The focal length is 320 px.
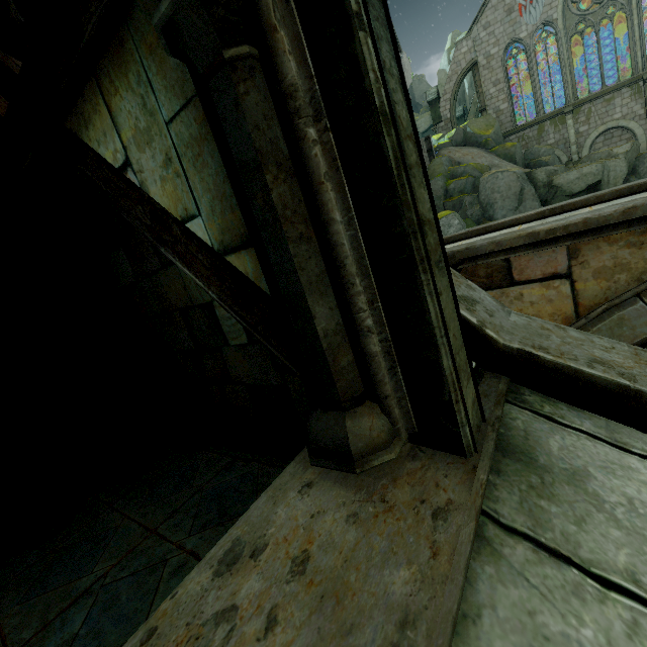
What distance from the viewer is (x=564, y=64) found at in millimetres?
27078

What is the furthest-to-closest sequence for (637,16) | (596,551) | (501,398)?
1. (637,16)
2. (501,398)
3. (596,551)

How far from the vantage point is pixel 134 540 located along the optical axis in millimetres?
2486

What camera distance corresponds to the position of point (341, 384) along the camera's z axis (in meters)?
1.22

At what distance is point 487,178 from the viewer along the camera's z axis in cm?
2028

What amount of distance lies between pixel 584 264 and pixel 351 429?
5.30 meters

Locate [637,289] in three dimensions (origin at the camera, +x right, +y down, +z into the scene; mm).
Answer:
(4298, -464, 4430)

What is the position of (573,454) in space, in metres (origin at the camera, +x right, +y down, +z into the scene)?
(1.04, 0.54, 1.34)

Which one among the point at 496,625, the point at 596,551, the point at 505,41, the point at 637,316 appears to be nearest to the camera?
the point at 496,625

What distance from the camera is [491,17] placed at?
93.8ft

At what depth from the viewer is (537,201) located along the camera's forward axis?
19.5m

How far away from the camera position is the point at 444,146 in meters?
29.5

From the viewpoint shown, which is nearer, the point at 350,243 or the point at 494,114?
the point at 350,243

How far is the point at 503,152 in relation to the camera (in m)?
27.8

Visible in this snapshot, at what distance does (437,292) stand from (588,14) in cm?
4018

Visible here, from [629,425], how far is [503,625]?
1232 millimetres

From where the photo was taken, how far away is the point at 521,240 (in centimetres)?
495

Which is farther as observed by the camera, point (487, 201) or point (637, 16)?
point (637, 16)

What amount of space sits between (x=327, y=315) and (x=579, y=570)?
1083 millimetres

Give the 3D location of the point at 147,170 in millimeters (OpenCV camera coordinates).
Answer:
(-943, -819, 1729)

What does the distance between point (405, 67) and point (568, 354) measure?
8258 centimetres

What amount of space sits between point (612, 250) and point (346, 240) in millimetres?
5297

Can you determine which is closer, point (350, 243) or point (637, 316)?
point (350, 243)
